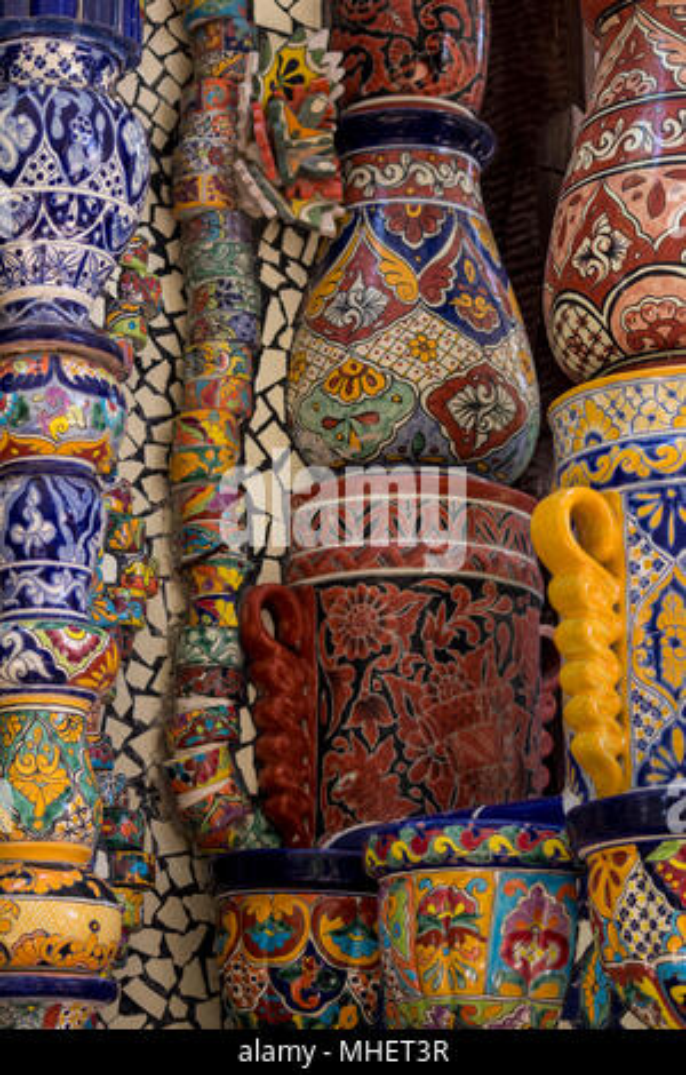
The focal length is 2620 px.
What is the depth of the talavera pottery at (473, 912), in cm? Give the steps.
Opposite edges: (478, 808), (477, 1029)
Actual size ≈ 24.3 cm
Size in pixels = √((478 - 477)² + (1029 - 808)²) = 221 px
Distance = focal length × actual size / size in pixels = 2620 × 24.3 / 221 = 288.1 cm
